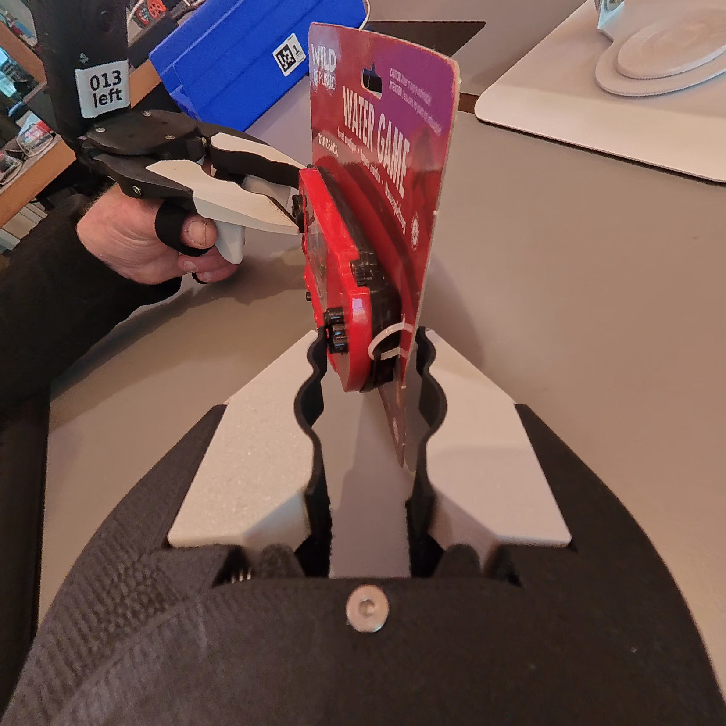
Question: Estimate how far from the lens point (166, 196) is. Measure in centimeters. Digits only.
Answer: 22.8

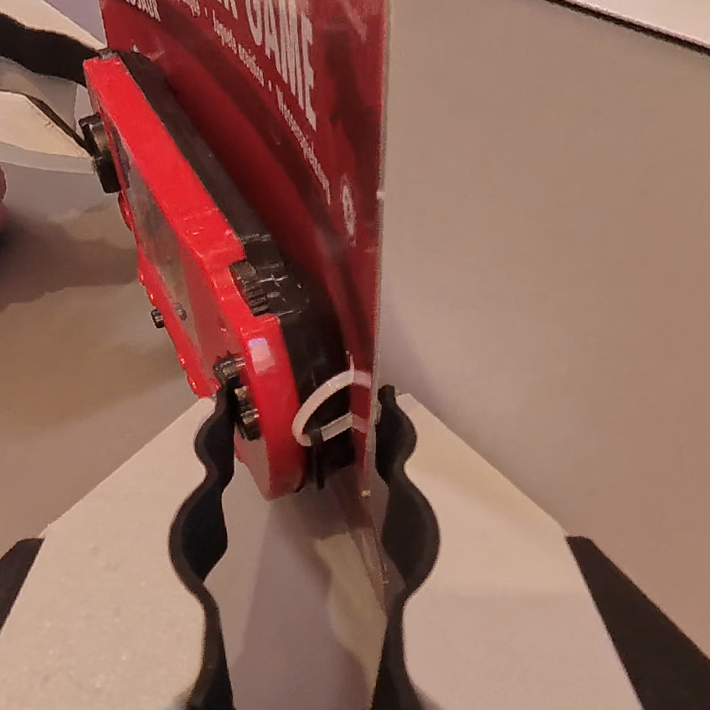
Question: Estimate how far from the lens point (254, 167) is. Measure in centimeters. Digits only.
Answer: 15.3

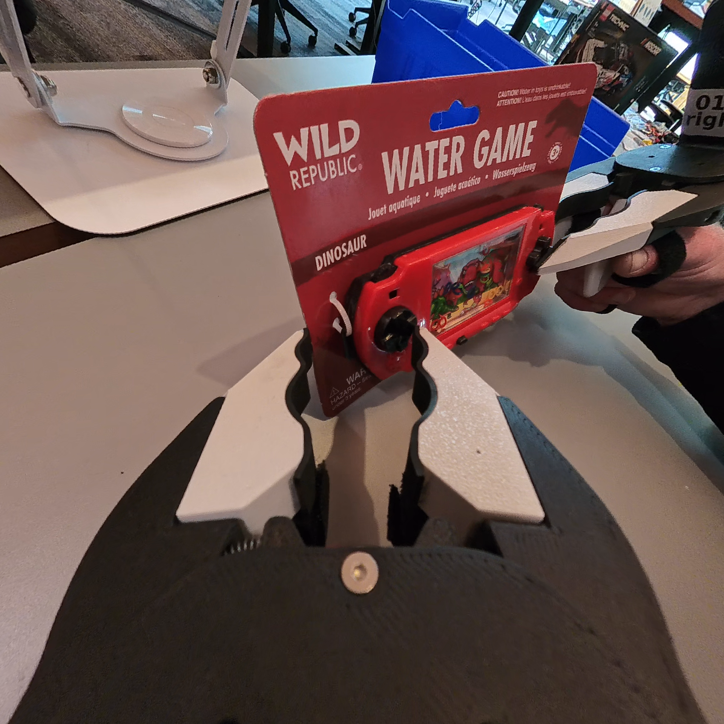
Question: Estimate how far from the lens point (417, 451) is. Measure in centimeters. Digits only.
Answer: 7.4

